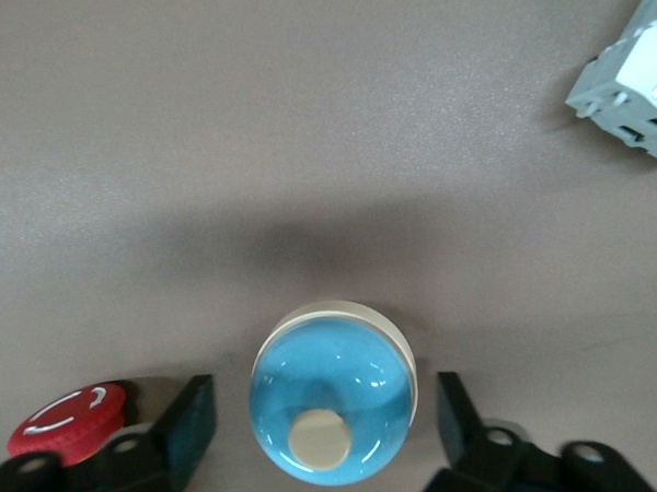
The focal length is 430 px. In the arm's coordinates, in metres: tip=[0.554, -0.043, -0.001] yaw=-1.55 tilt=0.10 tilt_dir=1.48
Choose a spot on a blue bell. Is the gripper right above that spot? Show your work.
Blue bell: at (332, 395)
Spot straight below the gripper: (324, 385)
Gap right in the image ~ 0.007 m
Gap up in the image ~ 0.011 m, ignoring height (the point only appears below the landing spot because of the viewpoint)
Image right, in the arm's axes = (cos(yaw), sin(yaw)) = (cos(-1.55), sin(-1.55)) = (0.021, -1.000)
Image up, in the arm's axes = (-sin(yaw), cos(yaw)) = (1.000, 0.021)
Move = gap right * image right + gap up * image up = 0.007 * (0.021, -1.000) + 0.011 * (1.000, 0.021) = (0.011, -0.007) m
New position = tip + move = (0.554, -0.043) + (0.011, -0.007) = (0.565, -0.050) m
Length of the move = sqrt(0.011**2 + (-0.007)**2) = 0.013 m
Lined up (within 0.02 m)? 0.013 < 0.02, so yes
